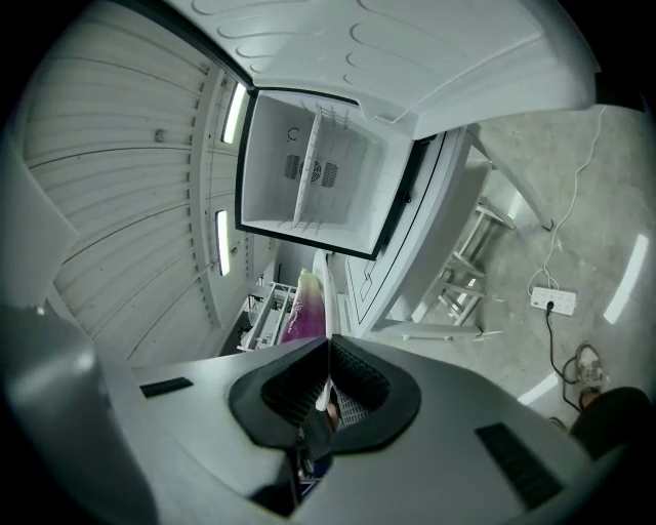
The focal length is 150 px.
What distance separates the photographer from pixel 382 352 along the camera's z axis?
79 mm

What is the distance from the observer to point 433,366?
5.8 centimetres

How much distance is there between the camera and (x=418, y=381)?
0.165 feet

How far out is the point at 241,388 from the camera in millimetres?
46

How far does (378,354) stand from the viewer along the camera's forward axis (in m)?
0.08

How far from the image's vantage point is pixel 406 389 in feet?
0.16
